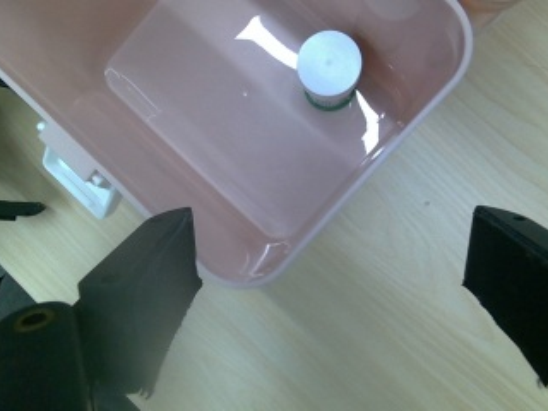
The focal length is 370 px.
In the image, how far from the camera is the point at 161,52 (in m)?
0.30

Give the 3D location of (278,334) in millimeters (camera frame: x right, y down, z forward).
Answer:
(4, 102, 294)

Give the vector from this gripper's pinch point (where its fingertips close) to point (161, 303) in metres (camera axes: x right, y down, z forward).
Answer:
(-0.040, 0.014, -0.033)

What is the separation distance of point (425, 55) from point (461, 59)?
0.189ft

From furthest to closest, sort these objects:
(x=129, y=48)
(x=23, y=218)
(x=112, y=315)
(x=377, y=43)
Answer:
(x=23, y=218) → (x=129, y=48) → (x=377, y=43) → (x=112, y=315)

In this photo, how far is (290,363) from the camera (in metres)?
0.29

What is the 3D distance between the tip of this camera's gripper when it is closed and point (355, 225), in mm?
176

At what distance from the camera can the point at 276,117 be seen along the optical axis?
0.942ft

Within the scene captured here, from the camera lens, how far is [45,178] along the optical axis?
322 millimetres

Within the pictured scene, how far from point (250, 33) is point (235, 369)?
0.27 m

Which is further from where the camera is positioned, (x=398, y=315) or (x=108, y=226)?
(x=108, y=226)

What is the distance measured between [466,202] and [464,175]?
0.02 meters

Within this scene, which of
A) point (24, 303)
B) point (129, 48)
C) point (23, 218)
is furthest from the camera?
point (24, 303)

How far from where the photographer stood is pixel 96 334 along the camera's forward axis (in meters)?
0.07

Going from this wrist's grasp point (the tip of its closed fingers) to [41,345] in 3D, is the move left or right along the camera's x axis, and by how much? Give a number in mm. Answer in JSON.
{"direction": "left", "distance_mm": 51}

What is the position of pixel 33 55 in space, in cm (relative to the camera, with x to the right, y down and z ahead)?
(-14.4, -9.0, 23.2)

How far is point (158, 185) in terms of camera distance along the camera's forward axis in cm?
22.1

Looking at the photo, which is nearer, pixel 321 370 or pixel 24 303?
pixel 321 370

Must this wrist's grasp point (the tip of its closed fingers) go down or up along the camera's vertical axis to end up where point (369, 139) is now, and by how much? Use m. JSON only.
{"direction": "up", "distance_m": 0.056}

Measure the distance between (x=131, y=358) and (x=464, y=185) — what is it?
264 mm

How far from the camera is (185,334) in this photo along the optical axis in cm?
30.5

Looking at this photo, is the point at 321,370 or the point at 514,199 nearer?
the point at 514,199

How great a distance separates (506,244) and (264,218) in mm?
222

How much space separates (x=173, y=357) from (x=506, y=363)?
0.26 metres

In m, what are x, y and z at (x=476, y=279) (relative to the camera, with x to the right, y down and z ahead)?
(0.050, 0.019, 0.089)

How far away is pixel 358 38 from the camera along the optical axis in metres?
0.28

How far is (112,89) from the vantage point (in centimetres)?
30.6
